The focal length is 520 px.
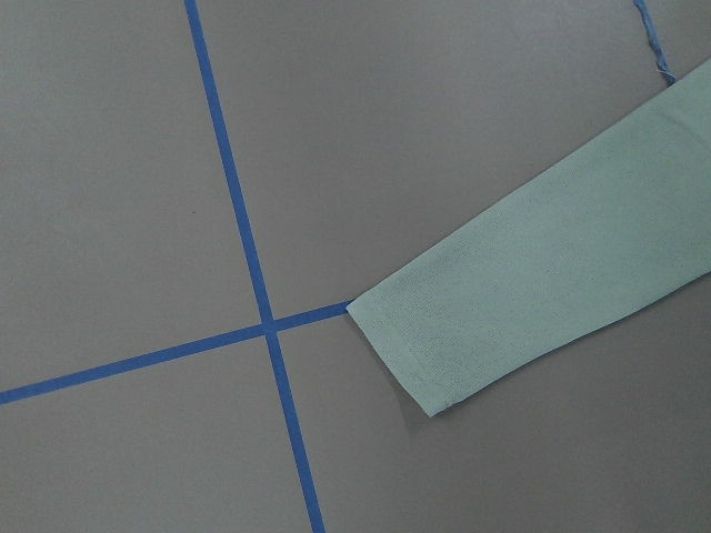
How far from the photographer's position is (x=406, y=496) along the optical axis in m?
0.42

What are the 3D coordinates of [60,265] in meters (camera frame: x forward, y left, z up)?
(0.441, 0.253, 0.003)

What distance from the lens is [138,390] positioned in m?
0.43

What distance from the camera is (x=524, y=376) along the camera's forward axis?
0.43m

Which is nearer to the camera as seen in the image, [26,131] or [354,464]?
[354,464]

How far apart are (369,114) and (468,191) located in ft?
0.36

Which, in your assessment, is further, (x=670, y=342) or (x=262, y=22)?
(x=262, y=22)

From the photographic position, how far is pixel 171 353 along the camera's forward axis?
433 mm

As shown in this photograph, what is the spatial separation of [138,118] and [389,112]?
0.22 metres

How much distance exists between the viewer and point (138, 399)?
0.43 metres

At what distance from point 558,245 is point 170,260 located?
334mm

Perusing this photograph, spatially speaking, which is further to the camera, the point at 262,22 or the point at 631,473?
the point at 262,22

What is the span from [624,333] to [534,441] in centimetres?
12.0

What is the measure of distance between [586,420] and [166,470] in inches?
13.77

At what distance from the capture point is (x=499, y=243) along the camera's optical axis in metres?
0.45

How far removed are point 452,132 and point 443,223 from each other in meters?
0.08

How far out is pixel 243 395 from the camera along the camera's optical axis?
43.0cm

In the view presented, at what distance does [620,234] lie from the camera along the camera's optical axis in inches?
17.69

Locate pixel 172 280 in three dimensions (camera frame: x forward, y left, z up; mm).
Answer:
(441, 156, -9)

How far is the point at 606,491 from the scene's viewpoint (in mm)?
425

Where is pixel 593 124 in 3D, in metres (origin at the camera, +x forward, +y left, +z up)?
(0.461, -0.212, 0.129)
